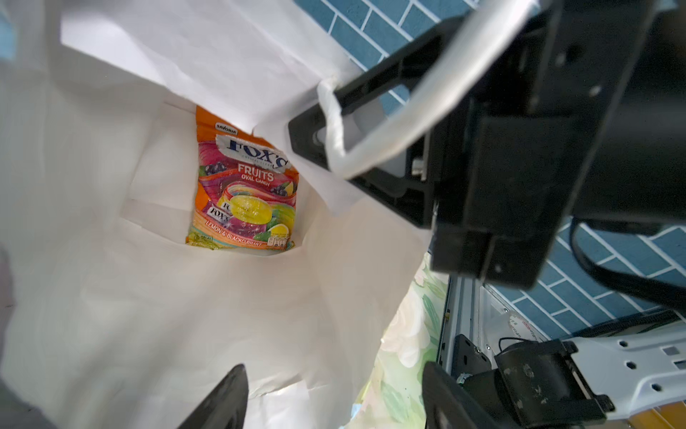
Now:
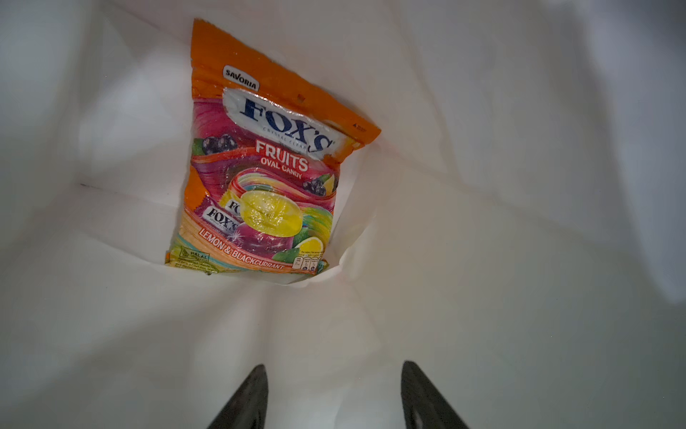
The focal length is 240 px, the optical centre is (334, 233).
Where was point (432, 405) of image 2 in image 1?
on the gripper
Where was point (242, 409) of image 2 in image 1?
on the gripper
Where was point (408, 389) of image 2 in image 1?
on the gripper
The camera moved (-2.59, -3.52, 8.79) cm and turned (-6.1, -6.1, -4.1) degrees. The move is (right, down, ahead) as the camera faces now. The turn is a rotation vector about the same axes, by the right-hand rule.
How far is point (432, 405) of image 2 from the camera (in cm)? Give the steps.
In image 1: it moves with the camera, so can't triangulate
Depth by eye ~ 6.9 cm
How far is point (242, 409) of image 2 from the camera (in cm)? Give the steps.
In image 1: it moves with the camera, so can't triangulate
Depth by eye ~ 7.0 cm
